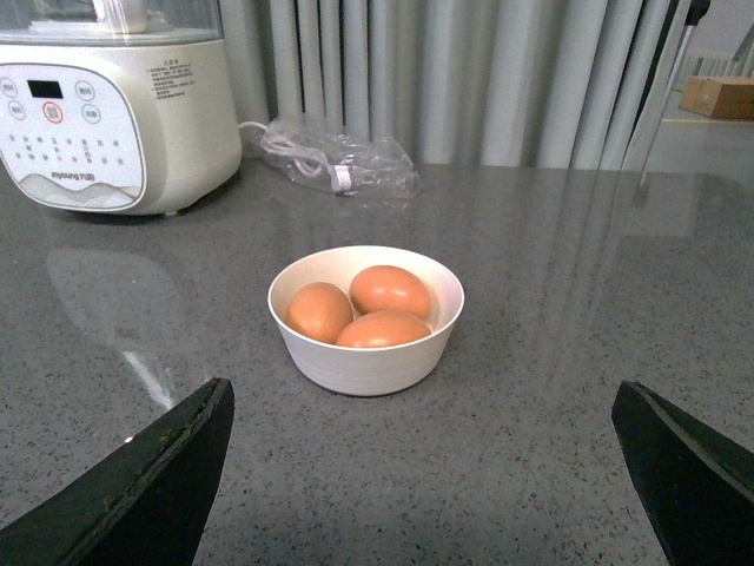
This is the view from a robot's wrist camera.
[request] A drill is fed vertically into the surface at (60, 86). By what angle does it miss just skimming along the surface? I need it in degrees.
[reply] 1
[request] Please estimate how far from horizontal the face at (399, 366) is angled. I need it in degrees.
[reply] 75
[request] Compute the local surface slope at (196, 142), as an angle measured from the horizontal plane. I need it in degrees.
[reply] 88
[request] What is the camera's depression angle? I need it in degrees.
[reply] 30
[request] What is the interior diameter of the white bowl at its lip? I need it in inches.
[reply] 4.4
